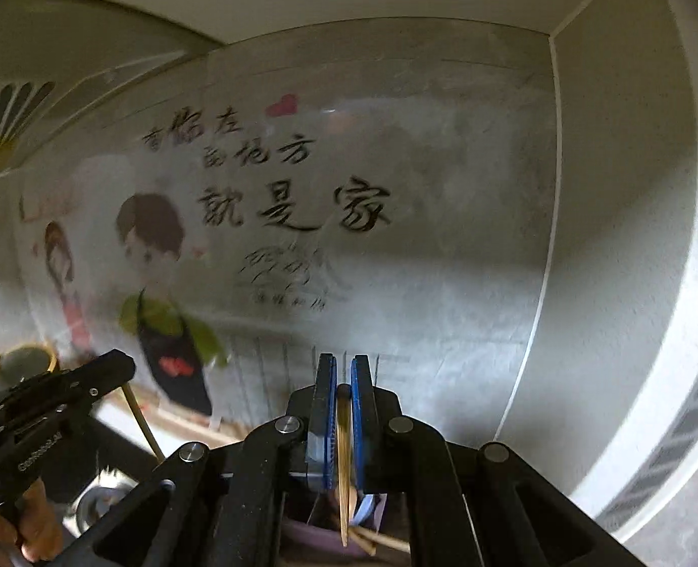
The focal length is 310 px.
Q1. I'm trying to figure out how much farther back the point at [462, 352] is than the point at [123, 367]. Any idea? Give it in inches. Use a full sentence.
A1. The point at [462, 352] is farther from the camera than the point at [123, 367] by 7.5 inches.

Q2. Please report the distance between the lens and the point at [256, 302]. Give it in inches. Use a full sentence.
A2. From the viewpoint of this photo, the point at [256, 302] is 15.0 inches away.

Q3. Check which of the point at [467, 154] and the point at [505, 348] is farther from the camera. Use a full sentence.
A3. For the point at [467, 154] versus the point at [505, 348], the deeper object is the point at [505, 348].

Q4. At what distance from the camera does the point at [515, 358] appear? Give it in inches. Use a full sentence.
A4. The camera sees the point at [515, 358] at a depth of 13.0 inches.

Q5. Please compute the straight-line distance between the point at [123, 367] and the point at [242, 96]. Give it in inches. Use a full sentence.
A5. Between the point at [123, 367] and the point at [242, 96], the distance is 11.8 inches.

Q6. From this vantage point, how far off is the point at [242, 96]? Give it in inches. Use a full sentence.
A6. The estimated depth of the point at [242, 96] from the camera is 11.5 inches.

